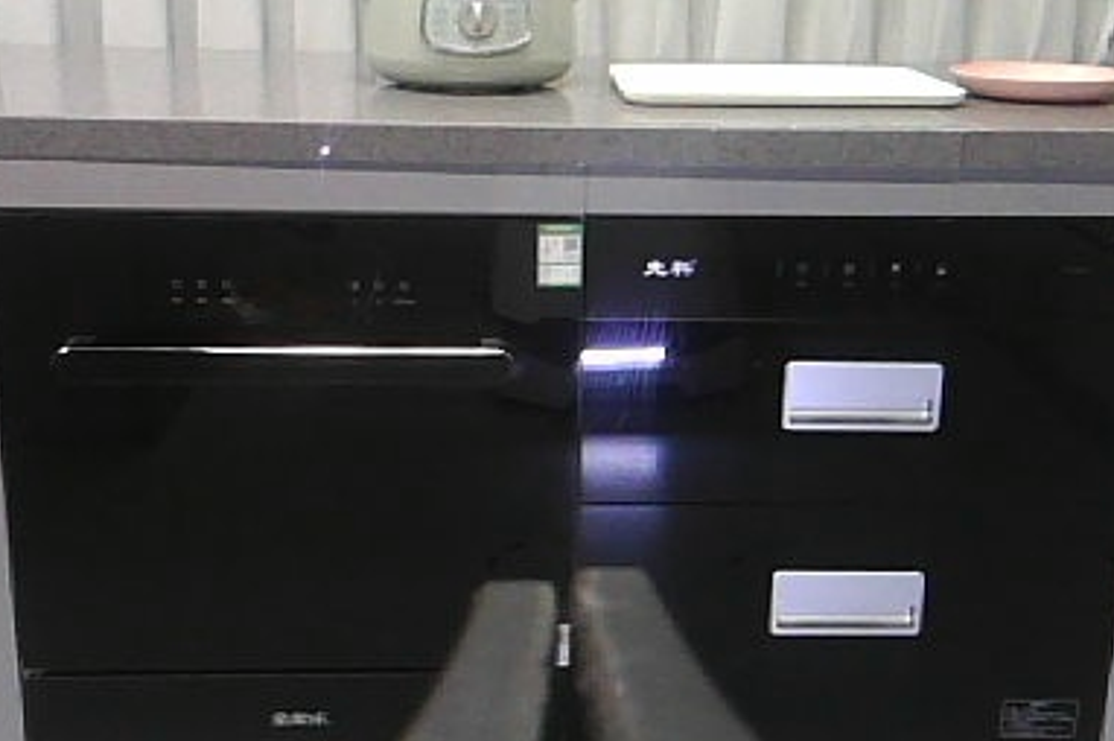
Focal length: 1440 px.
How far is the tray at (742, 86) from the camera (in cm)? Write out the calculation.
Physical span: about 38.5 cm
Edge pixels: (613, 86), (960, 86)
Apparent span = 960 - 613 = 347 px
Depth = focal length * physical span / apparent span = 1440 * 38.5 / 347 = 159.8 cm
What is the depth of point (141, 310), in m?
1.437
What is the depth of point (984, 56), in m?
2.036
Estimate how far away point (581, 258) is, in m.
1.449
